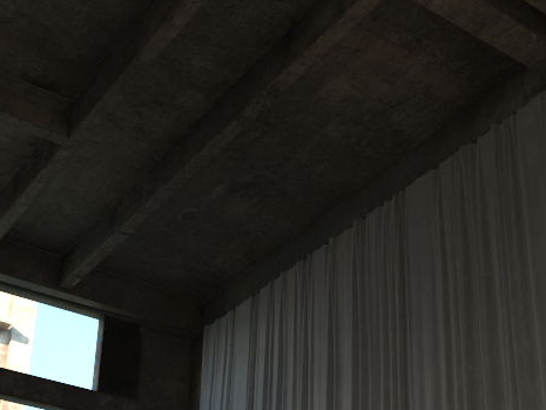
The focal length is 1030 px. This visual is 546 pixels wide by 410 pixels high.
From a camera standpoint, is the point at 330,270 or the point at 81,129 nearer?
the point at 81,129

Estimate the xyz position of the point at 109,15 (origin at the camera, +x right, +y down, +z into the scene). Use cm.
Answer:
(-178, -203, 1220)

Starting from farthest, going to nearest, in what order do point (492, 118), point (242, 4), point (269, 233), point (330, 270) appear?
point (269, 233), point (330, 270), point (492, 118), point (242, 4)

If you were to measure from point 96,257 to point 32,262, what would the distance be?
1374mm

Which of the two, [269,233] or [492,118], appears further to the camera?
[269,233]

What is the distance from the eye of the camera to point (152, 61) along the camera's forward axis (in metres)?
11.9

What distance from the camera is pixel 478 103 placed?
43.0 ft

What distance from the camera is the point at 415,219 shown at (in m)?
13.1

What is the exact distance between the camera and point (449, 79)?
1279cm

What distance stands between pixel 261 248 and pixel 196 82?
3957 mm

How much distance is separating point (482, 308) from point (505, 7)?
3155 millimetres

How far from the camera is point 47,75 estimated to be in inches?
516

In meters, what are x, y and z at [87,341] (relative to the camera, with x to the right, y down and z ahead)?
(-7.80, 5.71, 43.76)

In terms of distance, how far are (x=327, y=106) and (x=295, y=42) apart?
1.53 m

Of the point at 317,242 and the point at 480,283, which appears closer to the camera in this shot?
the point at 480,283

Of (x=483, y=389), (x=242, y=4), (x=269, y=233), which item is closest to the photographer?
(x=483, y=389)

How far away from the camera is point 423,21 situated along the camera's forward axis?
12005mm

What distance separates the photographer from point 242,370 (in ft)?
51.5

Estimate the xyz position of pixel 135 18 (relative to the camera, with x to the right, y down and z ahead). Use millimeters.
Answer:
(-1503, -2017, 12204)

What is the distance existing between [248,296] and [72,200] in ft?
10.4

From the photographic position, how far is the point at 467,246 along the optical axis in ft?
39.7

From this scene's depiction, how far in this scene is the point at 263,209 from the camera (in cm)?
1540

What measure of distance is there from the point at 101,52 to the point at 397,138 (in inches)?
152
